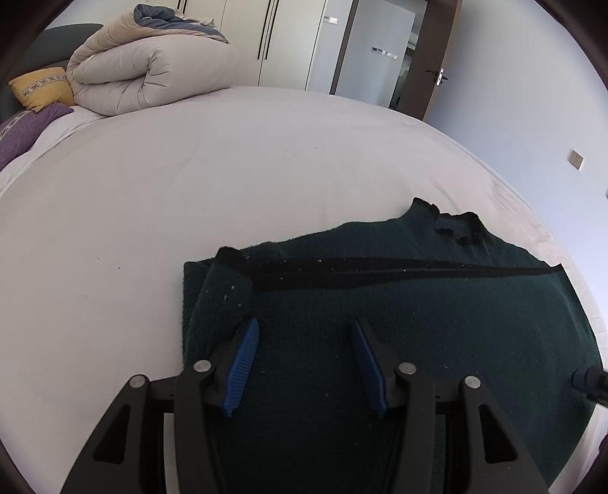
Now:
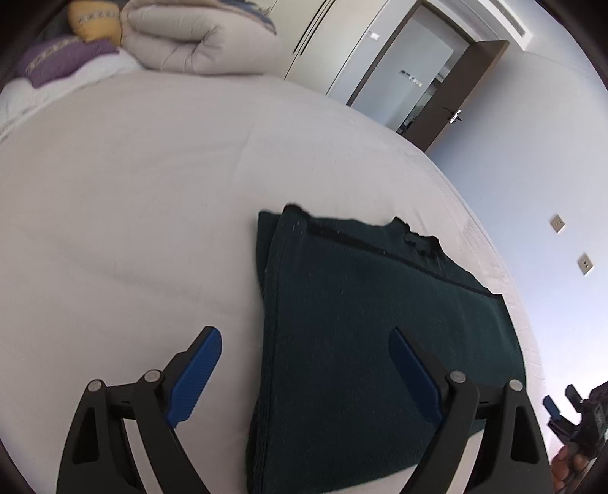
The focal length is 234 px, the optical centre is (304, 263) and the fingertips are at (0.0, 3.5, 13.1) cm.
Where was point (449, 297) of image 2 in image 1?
[514, 301]
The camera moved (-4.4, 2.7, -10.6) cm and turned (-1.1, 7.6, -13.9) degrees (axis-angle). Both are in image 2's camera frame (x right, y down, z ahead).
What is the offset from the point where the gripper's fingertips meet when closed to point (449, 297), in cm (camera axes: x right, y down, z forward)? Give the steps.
In image 1: (514, 301)
Lens distortion: too large to triangulate
Depth by eye ~ 27.4 cm
Right of the camera ~ 19.9 cm
Down from the camera ~ 4.7 cm
From the fingertips = (right, down, depth) - fingertips = (19.9, 4.7, 27.4) - (0.0, 3.5, 13.1) = (19.9, 1.2, 14.3) cm
Would the fingertips close on that exact spot? no
